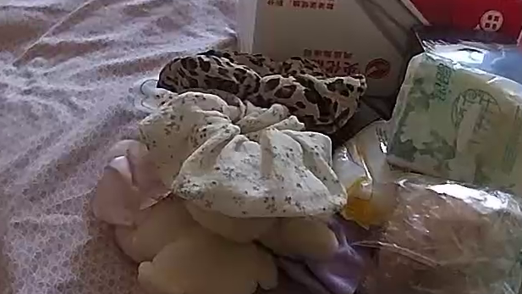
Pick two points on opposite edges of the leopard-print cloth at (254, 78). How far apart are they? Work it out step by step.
Physical size ~ 8.7 cm
Edges: (179, 58), (358, 106)
Size in the image = sqrt((358 - 179)**2 + (106 - 58)**2) = 185 px
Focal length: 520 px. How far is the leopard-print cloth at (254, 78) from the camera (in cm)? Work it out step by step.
Depth = focal length * physical size / size in the image = 520 * 8.7 / 185 = 24.5 cm
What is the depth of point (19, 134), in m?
0.268
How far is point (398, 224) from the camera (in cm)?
19.7
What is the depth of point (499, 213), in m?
0.183
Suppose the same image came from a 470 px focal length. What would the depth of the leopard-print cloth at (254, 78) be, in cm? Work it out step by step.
Depth = focal length * physical size / size in the image = 470 * 8.7 / 185 = 22.1 cm
